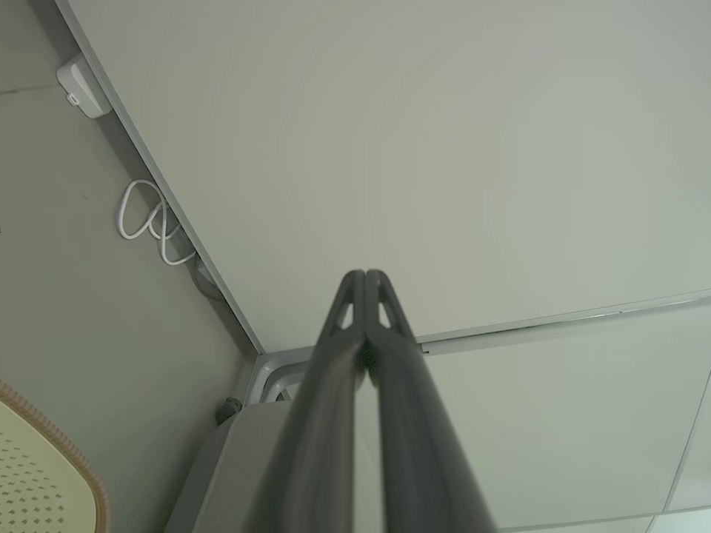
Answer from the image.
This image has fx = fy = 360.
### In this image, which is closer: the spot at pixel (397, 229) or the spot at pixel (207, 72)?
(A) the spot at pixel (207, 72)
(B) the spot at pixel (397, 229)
(A)

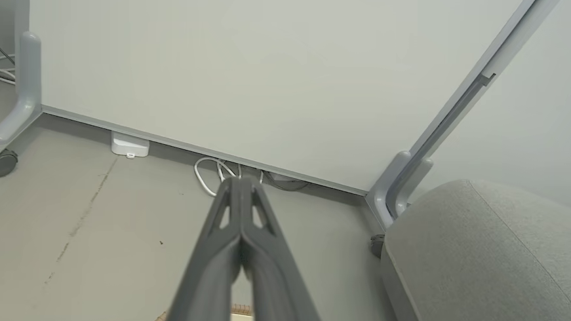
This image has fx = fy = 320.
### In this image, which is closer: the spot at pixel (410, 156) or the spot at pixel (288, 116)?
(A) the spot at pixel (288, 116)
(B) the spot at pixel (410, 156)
(A)

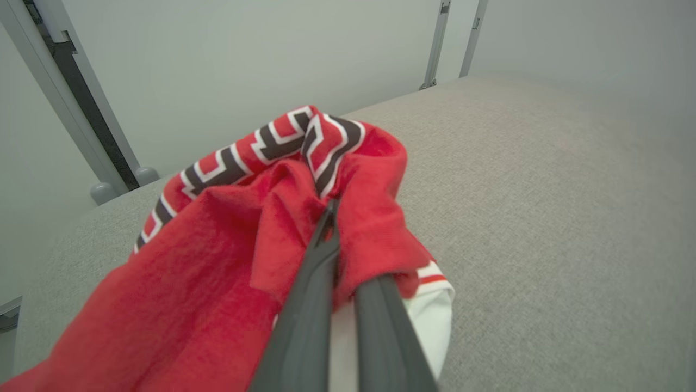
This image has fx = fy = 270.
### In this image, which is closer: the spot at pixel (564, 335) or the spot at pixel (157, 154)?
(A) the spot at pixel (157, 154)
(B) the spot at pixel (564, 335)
(B)

